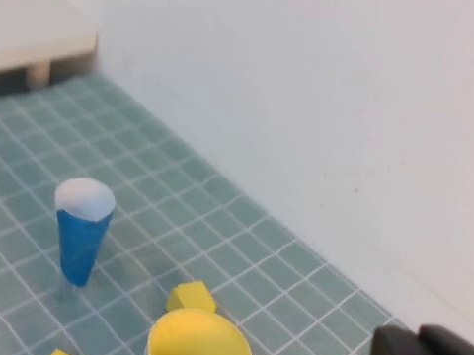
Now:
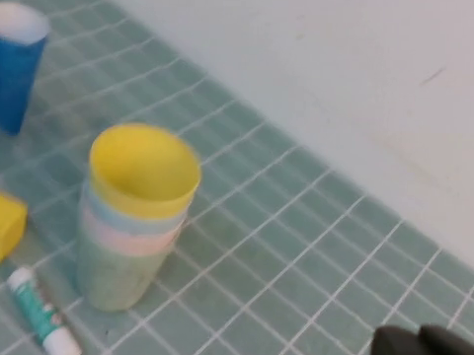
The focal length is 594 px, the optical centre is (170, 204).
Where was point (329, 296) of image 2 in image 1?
out of view
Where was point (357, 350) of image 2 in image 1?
out of view
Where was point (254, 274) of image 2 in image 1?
out of view
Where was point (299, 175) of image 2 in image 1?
[358, 322]
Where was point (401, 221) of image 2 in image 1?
out of view
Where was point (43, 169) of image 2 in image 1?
[107, 318]
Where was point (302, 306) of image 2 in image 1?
out of view
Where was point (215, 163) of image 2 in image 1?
[275, 309]
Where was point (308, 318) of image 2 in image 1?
out of view
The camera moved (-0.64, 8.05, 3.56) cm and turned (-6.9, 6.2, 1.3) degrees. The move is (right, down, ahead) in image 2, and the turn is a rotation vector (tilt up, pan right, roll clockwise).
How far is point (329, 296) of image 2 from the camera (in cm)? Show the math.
In image 1: out of view, so can't triangulate
Depth by eye ≈ 56.8 cm
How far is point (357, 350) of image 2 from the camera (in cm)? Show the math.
In image 1: out of view, so can't triangulate
Depth by eye ≈ 53.1 cm
